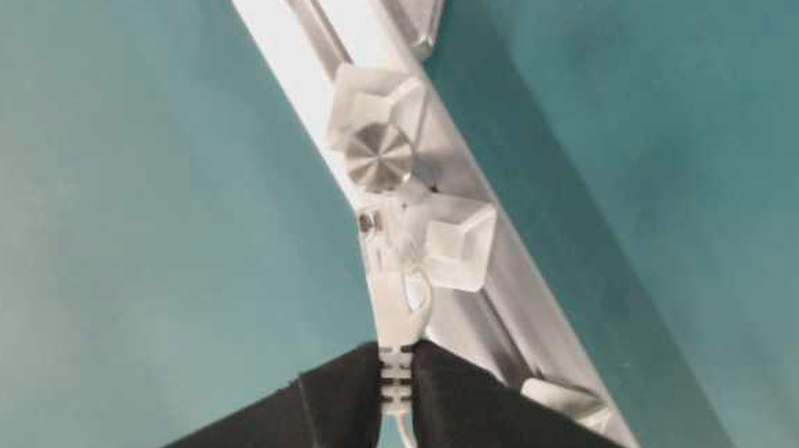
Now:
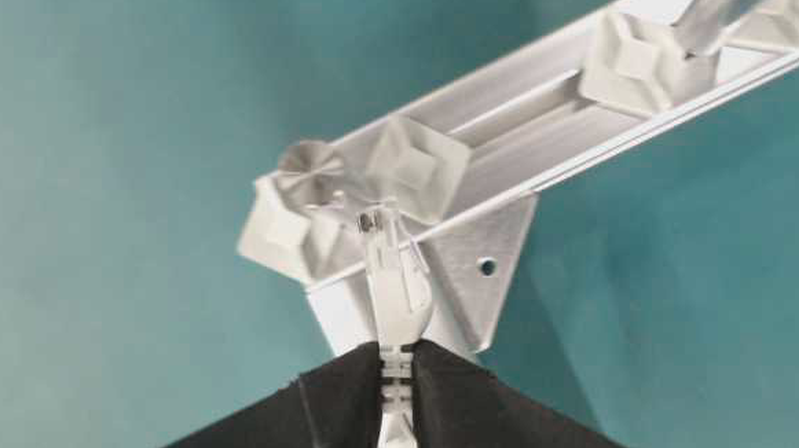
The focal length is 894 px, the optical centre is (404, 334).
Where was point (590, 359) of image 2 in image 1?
[525, 70]
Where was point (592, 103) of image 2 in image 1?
out of view
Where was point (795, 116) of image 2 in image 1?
out of view
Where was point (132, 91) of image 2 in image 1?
out of view
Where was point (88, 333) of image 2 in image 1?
[14, 107]
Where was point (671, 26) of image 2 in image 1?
out of view
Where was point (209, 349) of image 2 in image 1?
[138, 108]
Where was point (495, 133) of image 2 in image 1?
out of view
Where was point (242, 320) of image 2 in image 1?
[168, 74]
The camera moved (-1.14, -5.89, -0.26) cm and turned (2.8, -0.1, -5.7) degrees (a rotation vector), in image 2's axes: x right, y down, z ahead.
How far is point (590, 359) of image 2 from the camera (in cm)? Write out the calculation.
Match in image 1: (525, 70)
Lens distortion: small
Without the rotation = (525, 70) rotated by (-2.8, 0.1, 5.7) degrees = (548, 130)
Shift in y = 130 - 359 = -229 px
Pixels from centre = 130 - 334 = -204 px
Depth = (focal length * move down - pixels from centre * move ahead) / shift = (894 * (-5.89) - (-204) * (-0.26)) / (-229) = (-5265.66 - 53.04) / (-229) = -5318.7 / (-229) = 23.2 cm
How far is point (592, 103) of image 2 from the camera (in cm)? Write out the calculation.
Match in image 1: out of view, so can't triangulate
Estimated depth ~ 20.1 cm
